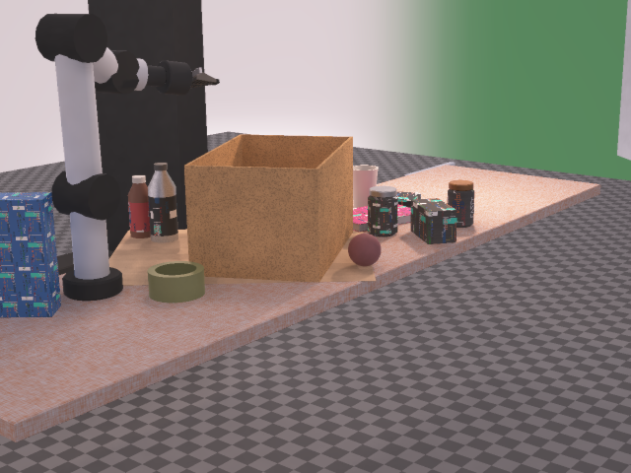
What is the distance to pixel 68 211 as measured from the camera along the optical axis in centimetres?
172.5

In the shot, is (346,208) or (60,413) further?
(346,208)

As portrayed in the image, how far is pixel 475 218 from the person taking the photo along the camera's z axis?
229.6 centimetres

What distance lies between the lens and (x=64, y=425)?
9.361 feet

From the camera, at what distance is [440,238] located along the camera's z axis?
2.078 m

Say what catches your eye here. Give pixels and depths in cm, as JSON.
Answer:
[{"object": "bottle", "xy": [163, 206], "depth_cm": 209.4}, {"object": "ball", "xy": [364, 249], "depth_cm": 188.4}]

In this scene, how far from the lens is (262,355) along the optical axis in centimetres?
336.5

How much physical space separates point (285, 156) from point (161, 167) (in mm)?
281

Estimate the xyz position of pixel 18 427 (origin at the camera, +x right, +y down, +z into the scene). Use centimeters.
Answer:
(-39.3, 25.3, 126.5)

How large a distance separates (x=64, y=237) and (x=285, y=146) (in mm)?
3056

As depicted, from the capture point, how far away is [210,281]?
1.840m

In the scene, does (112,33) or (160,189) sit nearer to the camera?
(160,189)

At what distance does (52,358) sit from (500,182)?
156.3cm

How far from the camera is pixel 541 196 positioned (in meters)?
2.513

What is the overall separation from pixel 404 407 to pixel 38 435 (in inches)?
43.07

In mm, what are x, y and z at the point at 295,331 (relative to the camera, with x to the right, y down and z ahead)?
(-76, 357, 3586)

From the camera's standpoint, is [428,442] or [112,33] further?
[112,33]

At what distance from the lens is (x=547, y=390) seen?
3.045 meters
